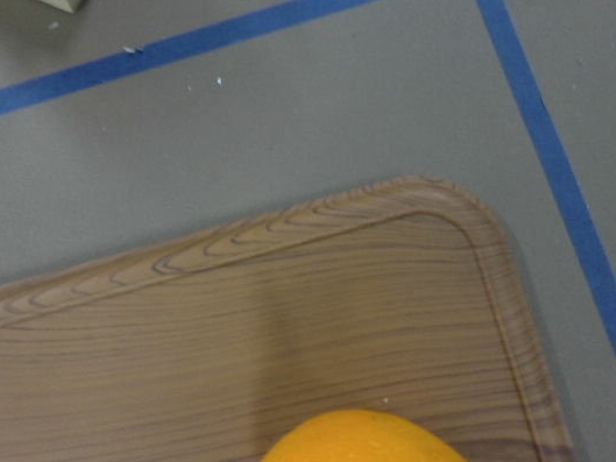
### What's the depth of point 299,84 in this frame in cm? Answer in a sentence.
It's 20.0 cm away.

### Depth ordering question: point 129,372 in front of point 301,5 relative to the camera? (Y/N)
Y

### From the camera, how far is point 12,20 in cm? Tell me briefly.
Approximately 20.4 cm.

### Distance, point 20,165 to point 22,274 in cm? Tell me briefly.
Around 4.0 cm, point to point.

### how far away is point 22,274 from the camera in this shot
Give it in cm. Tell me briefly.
Approximately 19.2 cm.

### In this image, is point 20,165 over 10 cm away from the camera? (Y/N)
Y

